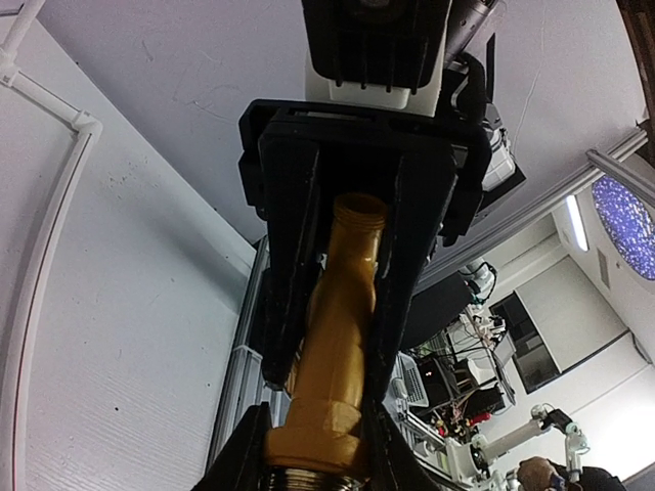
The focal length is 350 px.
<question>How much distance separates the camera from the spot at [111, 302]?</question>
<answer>About 0.363 m</answer>
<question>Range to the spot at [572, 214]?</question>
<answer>About 3.995 m</answer>
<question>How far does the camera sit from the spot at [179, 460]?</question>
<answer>About 0.315 m</answer>
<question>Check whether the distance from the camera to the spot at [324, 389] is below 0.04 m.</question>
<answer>No</answer>
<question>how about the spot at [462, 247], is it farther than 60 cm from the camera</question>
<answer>Yes</answer>
